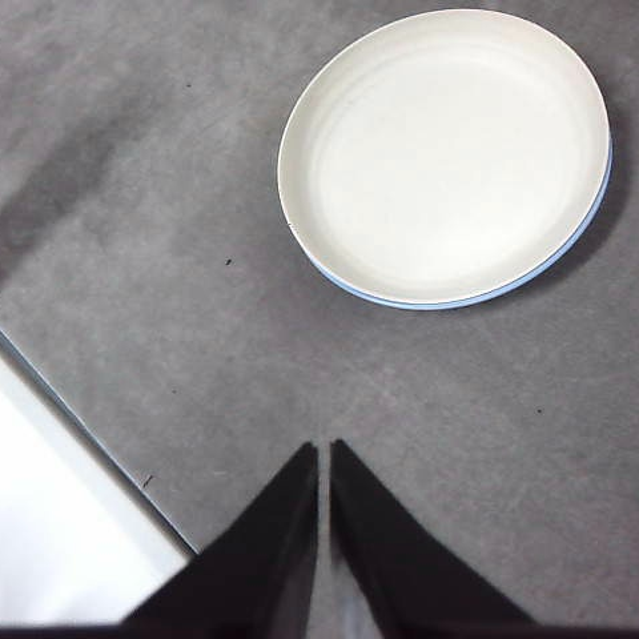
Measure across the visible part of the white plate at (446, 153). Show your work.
Actual span ≈ 19.9 cm
Opposite edges: (283, 208), (605, 111)
Span in pixels = sqrt((605 - 283)^2 + (208 - 111)^2) = 336 px
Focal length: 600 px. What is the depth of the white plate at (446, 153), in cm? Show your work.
Distance = focal length * actual span / span in pixels = 600 * 19.9 / 336 = 35.5 cm
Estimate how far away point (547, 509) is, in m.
0.309
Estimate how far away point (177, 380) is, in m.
0.406
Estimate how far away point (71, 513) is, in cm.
39.1
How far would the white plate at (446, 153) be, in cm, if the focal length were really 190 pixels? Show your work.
Distance = focal length * actual span / span in pixels = 190 * 19.9 / 336 = 11.3 cm
